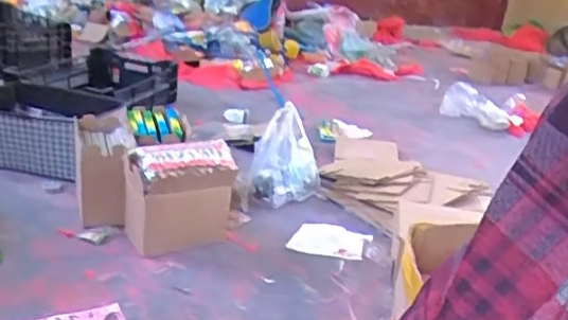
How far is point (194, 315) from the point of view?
1.288 meters

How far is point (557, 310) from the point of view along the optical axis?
0.209 metres

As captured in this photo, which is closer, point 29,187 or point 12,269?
point 12,269

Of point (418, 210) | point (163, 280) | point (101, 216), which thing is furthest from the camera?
point (418, 210)

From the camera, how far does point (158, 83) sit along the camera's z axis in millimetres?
2479

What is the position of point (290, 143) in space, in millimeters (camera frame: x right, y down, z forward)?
(21, -50, 1858)

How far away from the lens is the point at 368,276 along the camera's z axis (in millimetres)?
1500

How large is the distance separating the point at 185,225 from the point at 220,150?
8.26 inches

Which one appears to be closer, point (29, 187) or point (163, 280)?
point (163, 280)

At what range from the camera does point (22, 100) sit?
220.8 centimetres

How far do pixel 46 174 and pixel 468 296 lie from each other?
5.723 feet

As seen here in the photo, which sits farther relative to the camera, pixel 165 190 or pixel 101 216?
pixel 101 216

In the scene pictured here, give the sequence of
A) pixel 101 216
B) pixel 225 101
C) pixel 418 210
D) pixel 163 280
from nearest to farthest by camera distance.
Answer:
pixel 163 280 < pixel 101 216 < pixel 418 210 < pixel 225 101

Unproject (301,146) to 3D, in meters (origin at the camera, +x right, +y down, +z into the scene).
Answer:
(0.053, -0.040, 1.835)

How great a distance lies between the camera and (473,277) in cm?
24.8

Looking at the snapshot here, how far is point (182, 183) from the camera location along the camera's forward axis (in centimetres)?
142.7

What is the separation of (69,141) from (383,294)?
0.997 metres

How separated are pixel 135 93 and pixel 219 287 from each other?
3.768ft

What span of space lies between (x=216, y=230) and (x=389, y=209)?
513 mm

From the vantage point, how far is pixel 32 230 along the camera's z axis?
1458 mm

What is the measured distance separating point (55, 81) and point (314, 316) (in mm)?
1564

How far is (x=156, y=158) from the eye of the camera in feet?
4.621

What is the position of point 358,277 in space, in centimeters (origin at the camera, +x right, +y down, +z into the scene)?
(18.4, 28.8, 148.9)
